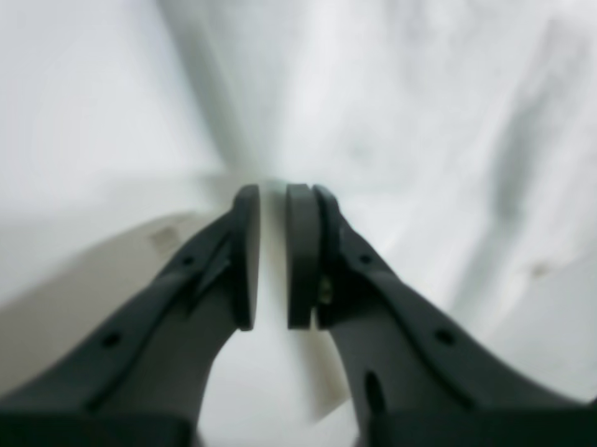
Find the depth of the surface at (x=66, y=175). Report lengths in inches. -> 4.8 in
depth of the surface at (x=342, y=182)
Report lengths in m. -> 0.153 m
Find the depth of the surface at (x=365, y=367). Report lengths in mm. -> 82 mm
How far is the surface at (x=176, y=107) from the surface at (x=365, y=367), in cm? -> 11.2 cm
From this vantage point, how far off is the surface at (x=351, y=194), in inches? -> 6.1 in
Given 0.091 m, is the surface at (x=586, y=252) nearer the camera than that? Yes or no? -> no
